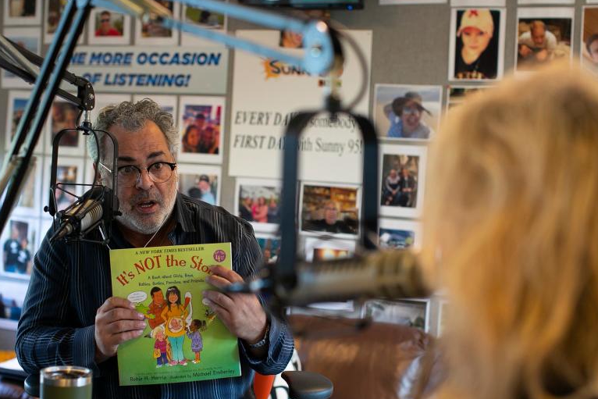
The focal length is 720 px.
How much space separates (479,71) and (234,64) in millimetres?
1168

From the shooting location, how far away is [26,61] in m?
1.70

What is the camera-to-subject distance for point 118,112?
2.18 meters

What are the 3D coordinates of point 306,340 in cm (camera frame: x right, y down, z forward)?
(3, 62, 314)

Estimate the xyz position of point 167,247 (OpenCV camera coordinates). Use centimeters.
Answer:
(-33, 12, 184)

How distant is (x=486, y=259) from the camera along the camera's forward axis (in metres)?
0.75

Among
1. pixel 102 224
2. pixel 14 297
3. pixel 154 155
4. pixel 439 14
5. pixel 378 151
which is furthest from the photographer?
pixel 14 297

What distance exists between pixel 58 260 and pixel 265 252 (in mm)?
1396

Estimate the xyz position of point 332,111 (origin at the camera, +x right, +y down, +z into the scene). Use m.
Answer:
(0.04, -0.10, 0.84)

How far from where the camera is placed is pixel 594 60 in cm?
312

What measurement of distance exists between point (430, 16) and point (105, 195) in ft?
7.05

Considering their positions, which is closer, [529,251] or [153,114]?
[529,251]

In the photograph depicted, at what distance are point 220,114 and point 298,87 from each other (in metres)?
0.41

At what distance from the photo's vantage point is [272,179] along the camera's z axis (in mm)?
3483

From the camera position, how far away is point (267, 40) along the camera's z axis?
3.49m

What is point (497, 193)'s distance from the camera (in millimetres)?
759

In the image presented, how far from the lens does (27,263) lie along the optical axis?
3.83 m

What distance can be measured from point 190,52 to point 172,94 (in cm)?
23

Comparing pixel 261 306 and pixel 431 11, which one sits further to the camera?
pixel 431 11

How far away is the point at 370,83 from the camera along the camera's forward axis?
11.1 feet

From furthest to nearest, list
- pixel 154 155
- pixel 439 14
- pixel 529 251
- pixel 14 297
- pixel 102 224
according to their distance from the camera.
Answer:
pixel 14 297 → pixel 439 14 → pixel 154 155 → pixel 102 224 → pixel 529 251

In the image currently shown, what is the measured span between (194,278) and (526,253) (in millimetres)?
1229
